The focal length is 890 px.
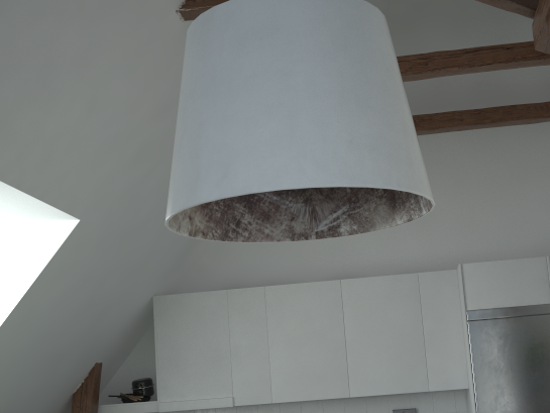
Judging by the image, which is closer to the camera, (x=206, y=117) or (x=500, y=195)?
(x=206, y=117)

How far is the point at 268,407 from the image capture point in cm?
727

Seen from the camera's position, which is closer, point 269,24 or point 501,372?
point 269,24

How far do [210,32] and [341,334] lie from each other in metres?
4.87

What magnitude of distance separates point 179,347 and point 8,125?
3.36m

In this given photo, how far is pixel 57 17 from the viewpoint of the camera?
3.85 meters

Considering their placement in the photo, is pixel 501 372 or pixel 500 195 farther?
pixel 500 195

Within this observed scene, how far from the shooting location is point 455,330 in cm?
670

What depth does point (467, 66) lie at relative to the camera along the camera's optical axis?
18.8 feet

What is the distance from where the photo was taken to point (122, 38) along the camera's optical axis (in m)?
4.41

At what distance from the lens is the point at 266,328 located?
6.94 m

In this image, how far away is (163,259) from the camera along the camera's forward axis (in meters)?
6.83

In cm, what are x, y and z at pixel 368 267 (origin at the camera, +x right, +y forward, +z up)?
(78, 737, -50)

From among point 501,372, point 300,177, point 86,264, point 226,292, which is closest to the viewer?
point 300,177

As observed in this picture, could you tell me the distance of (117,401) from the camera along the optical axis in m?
7.48

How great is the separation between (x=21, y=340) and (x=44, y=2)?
99.2 inches

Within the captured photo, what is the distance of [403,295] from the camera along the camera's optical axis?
268 inches

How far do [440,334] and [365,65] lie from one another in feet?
15.9

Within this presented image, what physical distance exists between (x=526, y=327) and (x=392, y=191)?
4.16 meters

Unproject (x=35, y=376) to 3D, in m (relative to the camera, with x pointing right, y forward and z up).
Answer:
(-1.61, 6.07, -1.14)

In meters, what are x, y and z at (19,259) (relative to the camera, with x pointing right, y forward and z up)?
(-1.47, 5.22, -0.30)

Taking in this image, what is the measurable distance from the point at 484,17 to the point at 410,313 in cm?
268

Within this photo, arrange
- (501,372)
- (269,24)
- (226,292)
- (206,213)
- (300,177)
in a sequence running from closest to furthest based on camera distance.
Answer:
1. (300,177)
2. (269,24)
3. (206,213)
4. (501,372)
5. (226,292)
